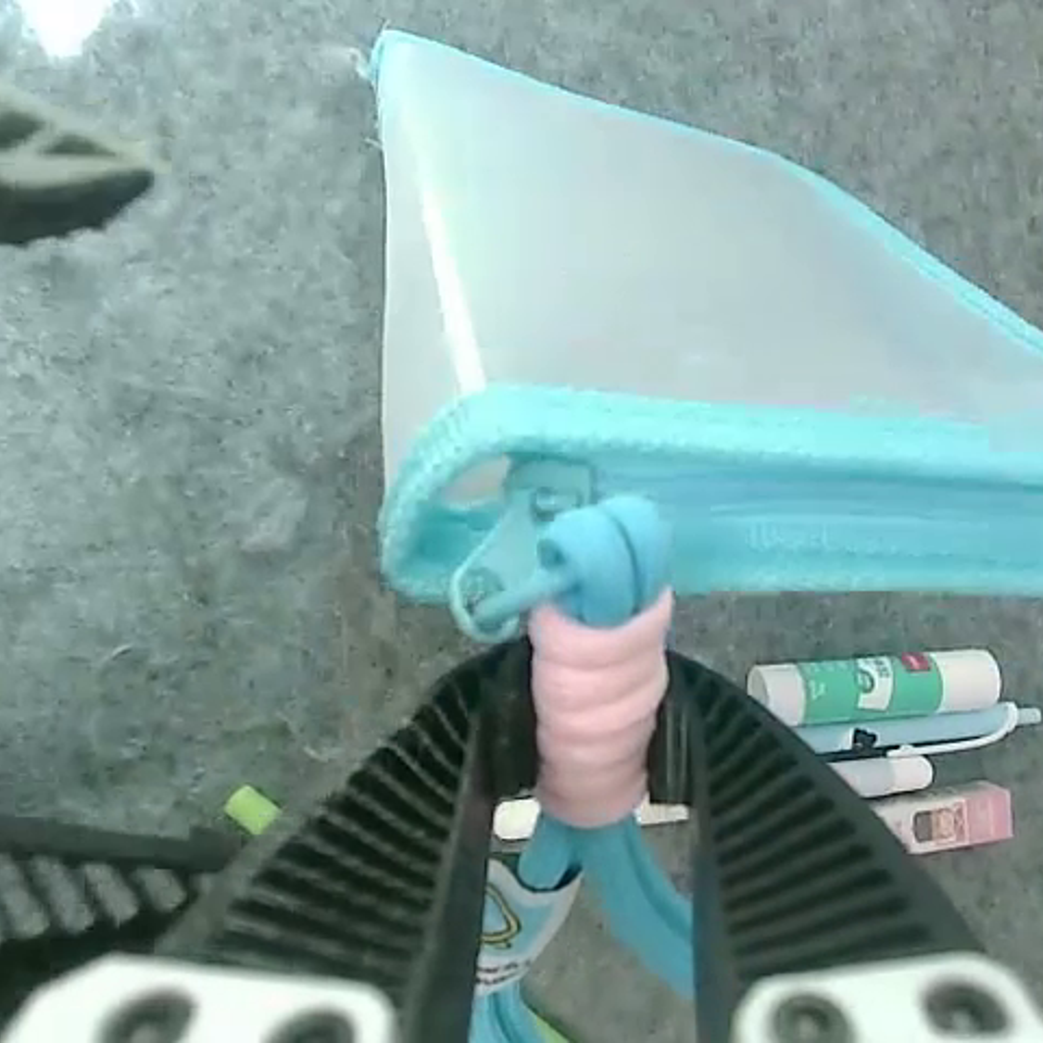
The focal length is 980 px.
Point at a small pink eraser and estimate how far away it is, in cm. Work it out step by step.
Location: (961, 815)
Endpoints: (939, 789), (949, 849)
Span in pixels = sqrt((949 - 939)**2 + (849 - 789)**2) = 61 px
Actual span ~ 1.9 cm
Distance from the camera = focal length * actual span / span in pixels = 980 * 1.9 / 61 = 30.5 cm
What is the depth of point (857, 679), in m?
0.308
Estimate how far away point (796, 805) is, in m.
0.103
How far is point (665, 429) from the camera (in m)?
0.135
